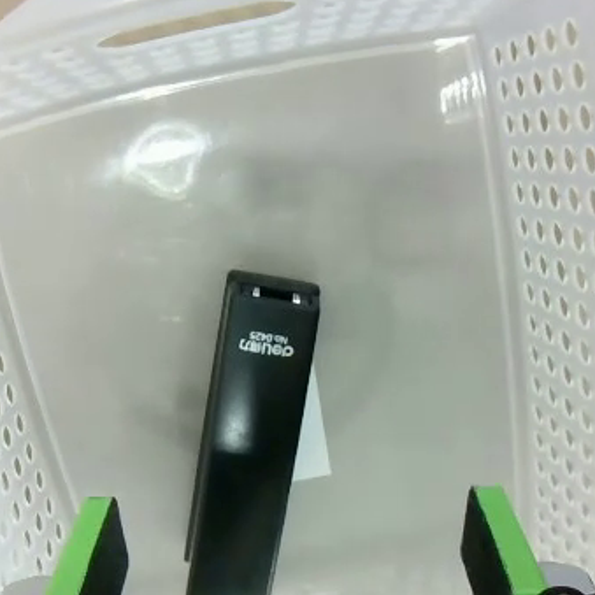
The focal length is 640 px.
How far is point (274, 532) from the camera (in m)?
0.20
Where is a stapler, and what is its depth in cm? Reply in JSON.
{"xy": [251, 451], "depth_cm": 19.6}
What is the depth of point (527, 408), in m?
0.24
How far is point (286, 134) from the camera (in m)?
0.21
